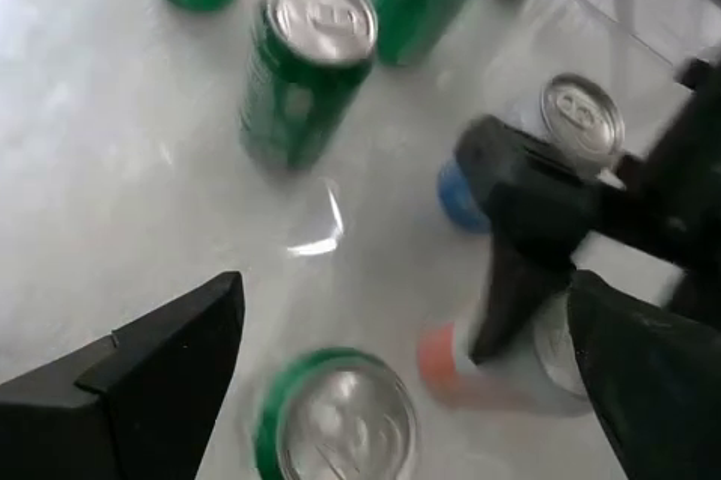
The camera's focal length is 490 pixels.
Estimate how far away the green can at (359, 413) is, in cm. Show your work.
Real span ~ 6.0 cm
Edge pixels: (259, 413), (414, 413)
Span in pixels = 414 - 259 = 155 px
Distance from the camera = focal length * real span / span in pixels = 490 * 6.0 / 155 = 19.0 cm
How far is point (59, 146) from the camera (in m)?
0.300
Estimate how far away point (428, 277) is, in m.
0.353
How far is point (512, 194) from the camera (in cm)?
15.7
